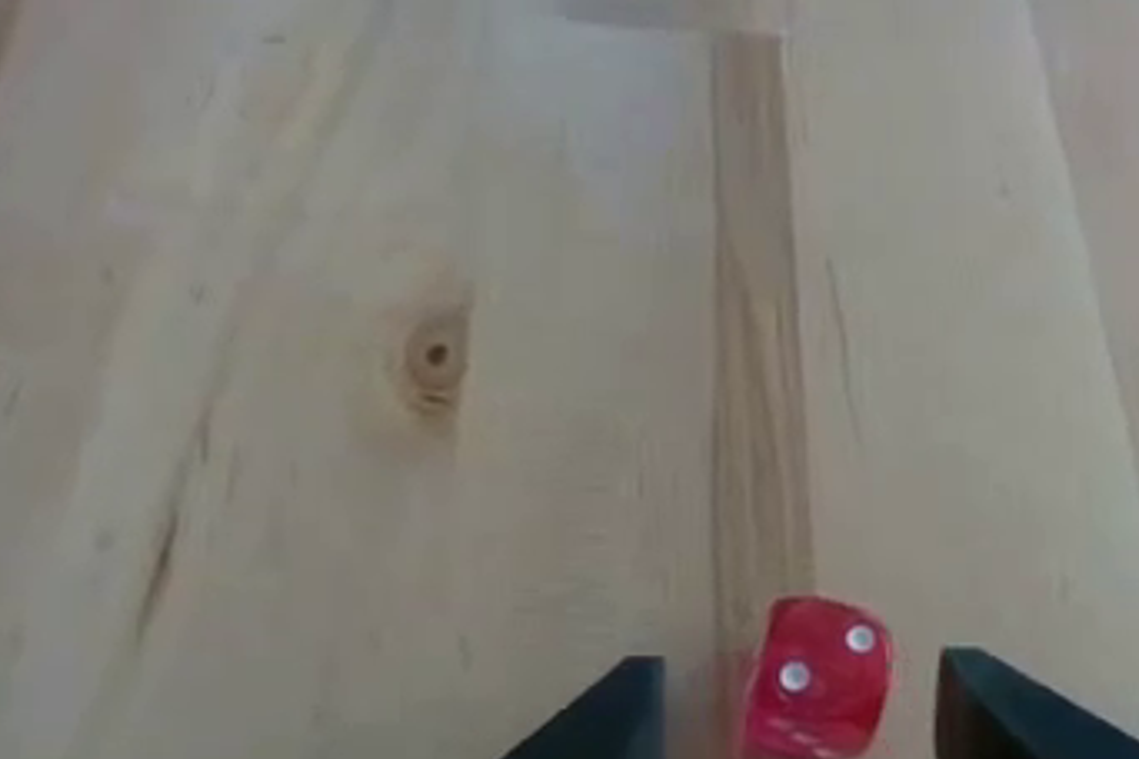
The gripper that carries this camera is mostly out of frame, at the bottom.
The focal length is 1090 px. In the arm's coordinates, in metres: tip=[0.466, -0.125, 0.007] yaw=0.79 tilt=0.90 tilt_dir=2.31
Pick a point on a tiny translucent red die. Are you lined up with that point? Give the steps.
Tiny translucent red die: pixel (814, 680)
Going straight down, the gripper lands at: (819, 724)
Error right in the picture ≈ 0.000 m
Error up in the picture ≈ 0.004 m
Picture right, in the arm's axes = (cos(yaw), sin(yaw)) = (cos(0.79), sin(0.79)) = (0.704, 0.710)
Picture up, in the arm's axes = (-sin(yaw), cos(yaw)) = (-0.710, 0.704)
Move = error right · picture right + error up · picture up = 0.000 · (0.704, 0.710) + 0.004 · (-0.710, 0.704) = (-0.003, 0.003) m
New position = tip + move = (0.466, -0.125) + (-0.003, 0.003) = (0.463, -0.122) m
Distance to move = √((-0.003)² + 0.003²) = 0.004 m
Lined up (within 0.02 m)? 0.004 < 0.02, so yes
